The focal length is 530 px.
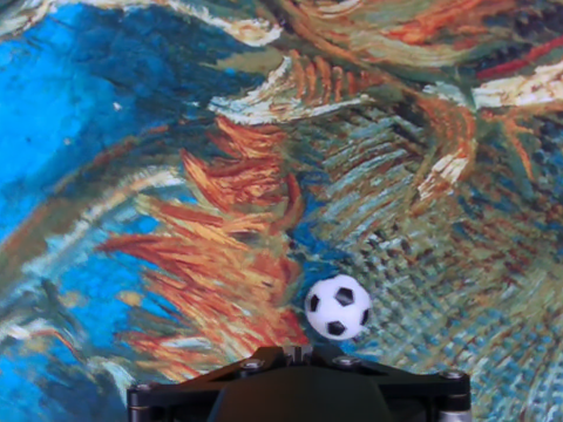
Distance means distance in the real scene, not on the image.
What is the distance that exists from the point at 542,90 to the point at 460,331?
0.14 m

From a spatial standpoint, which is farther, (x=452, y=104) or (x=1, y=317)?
(x=1, y=317)

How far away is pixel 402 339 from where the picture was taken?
304mm

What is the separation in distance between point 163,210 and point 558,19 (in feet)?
0.81

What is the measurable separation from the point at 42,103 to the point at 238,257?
0.14 meters

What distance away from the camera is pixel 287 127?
303 mm

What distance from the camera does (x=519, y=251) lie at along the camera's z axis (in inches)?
11.74

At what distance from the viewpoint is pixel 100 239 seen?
312 mm

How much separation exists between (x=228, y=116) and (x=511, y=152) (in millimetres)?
162

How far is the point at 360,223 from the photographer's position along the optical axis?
303 millimetres

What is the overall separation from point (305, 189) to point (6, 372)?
20.7 cm

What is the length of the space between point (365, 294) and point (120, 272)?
14.3cm

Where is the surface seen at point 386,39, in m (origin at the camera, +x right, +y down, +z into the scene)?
(0.059, -0.096, 0.297)

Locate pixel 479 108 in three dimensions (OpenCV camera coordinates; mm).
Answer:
(111, -58, 296)

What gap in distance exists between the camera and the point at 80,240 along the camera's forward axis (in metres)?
0.31

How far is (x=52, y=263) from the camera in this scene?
1.034 feet

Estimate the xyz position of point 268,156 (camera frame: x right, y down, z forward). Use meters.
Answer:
(-0.008, -0.031, 0.305)

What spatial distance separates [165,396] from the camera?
120 mm

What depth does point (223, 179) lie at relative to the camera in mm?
307
